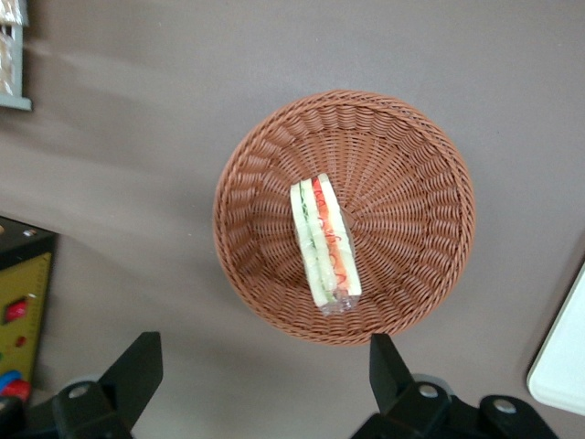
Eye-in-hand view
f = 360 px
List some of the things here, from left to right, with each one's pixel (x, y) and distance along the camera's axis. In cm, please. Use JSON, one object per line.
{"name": "light blue rack", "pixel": [15, 100], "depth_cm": 41.6}
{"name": "yellow black control box", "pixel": [26, 251], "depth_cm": 41.9}
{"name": "wrapped sandwich", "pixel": [324, 239], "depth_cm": 36.7}
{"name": "brown wicker basket", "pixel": [403, 188], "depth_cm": 42.4}
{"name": "white plastic tray", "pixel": [556, 378], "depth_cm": 48.5}

